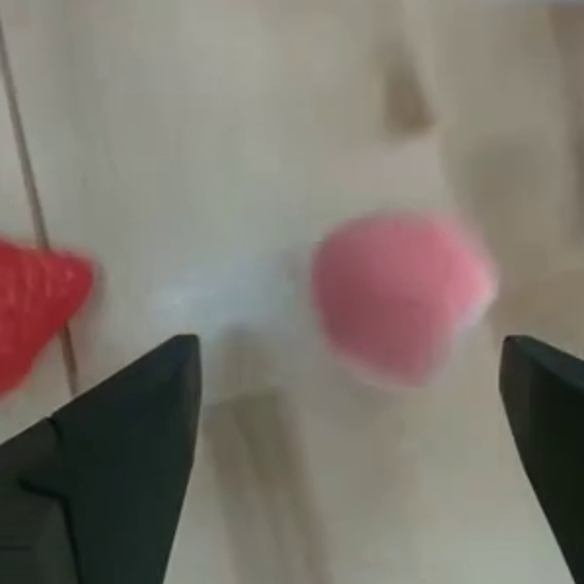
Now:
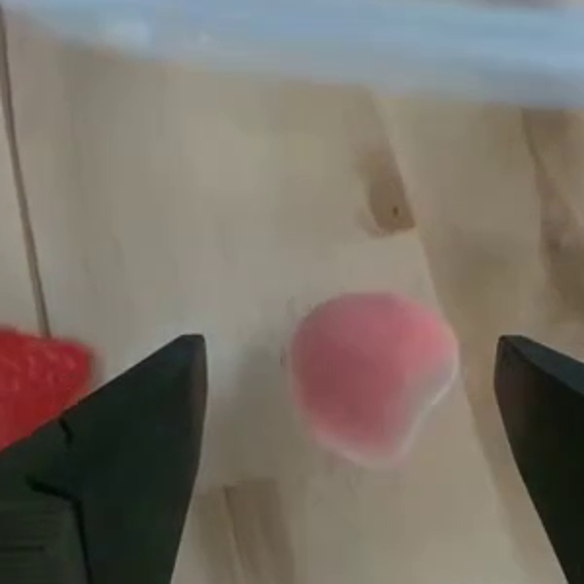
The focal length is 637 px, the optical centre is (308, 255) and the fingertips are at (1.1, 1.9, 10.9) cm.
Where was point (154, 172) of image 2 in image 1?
[154, 69]
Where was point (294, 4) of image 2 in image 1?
out of view
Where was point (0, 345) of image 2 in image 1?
out of view
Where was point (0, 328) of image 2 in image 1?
out of view
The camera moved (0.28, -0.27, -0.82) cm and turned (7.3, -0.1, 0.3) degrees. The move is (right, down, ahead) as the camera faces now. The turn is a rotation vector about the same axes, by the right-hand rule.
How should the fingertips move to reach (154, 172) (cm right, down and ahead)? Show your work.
In image 1: (154, 69)
Lens distortion: small
Corrected for the turn = (154, 69) rotated by (-7.3, 0.1, -0.3) degrees = (159, 155)
Shift in y = 155 − 172 = -17 px
Pixels from centre = 155 − 255 = -100 px
Depth = (focal length × move down − pixels from centre × move ahead) ÷ shift = (637 × (-0.27) − (-100) × (-0.82)) ÷ (-17) = (-171.99 − 82) ÷ (-17) = -253.99 ÷ (-17) = 14.9 cm
Right of the camera = (x − centre x) × depth ÷ focal length = (154 − 308) × 14.9 ÷ 637 = -3.6 cm
Down from the camera = (y − centre y) × depth ÷ focal length = (172 − 255) × 14.9 ÷ 637 = -1.9 cm
From the fingertips = (right, down, depth) − fingertips = (-3.6, -1.9, 14.9) − (1.1, 1.9, 10.9) = (-4.7, -3.8, 4.0) cm
Between the fingers? no
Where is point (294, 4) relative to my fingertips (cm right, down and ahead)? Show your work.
In image 1: out of view, so can't triangulate
Depth by eye ≈ 9.8 cm
Right of the camera = (x − centre x) × depth ÷ focal length = (294 − 308) × 9.8 ÷ 637 = -0.2 cm
Down from the camera = (y − centre y) × depth ÷ focal length = (4 − 255) × 9.8 ÷ 637 = -3.9 cm
From the fingertips = (right, down, depth) − fingertips = (-0.2, -3.9, 9.8) − (1.1, 1.9, 10.9) = (-1.3, -5.8, -1.1) cm
Between the fingers? no
